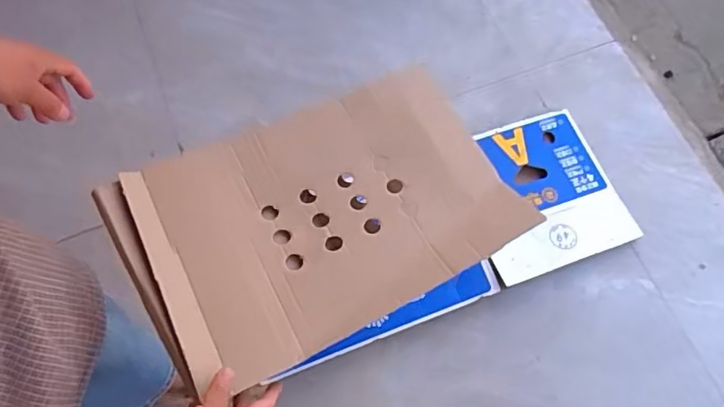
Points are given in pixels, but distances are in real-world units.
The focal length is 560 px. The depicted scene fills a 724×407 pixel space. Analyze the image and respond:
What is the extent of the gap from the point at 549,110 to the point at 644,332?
53.7 centimetres

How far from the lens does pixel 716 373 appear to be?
1094 mm

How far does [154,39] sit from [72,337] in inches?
43.84

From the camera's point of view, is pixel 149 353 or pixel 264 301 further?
pixel 149 353

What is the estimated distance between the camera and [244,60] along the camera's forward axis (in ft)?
4.985

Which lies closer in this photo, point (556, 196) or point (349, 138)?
point (349, 138)

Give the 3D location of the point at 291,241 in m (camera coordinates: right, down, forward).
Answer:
(-0.086, 0.046, 0.684)

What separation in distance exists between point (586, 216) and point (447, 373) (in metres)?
0.445

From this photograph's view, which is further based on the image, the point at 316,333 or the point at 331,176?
the point at 331,176

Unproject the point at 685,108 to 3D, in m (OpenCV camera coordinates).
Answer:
(0.816, -0.239, 1.399)

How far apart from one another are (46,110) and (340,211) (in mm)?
337

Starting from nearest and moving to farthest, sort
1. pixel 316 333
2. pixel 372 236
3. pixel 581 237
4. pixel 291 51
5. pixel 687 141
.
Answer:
pixel 316 333 < pixel 372 236 < pixel 581 237 < pixel 687 141 < pixel 291 51

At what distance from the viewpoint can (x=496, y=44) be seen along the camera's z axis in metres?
1.426

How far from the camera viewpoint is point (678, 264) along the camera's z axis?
3.892 ft

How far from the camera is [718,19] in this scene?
4.793 feet

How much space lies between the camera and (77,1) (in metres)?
1.621

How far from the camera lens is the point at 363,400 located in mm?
1092

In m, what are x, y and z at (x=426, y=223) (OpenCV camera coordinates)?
(0.079, 0.024, 0.686)

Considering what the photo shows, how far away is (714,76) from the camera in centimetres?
141.8

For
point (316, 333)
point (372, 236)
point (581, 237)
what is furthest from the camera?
point (581, 237)

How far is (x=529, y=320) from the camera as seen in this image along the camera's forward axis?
116.5 cm

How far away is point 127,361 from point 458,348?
2.065 feet

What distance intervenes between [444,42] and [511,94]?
234mm
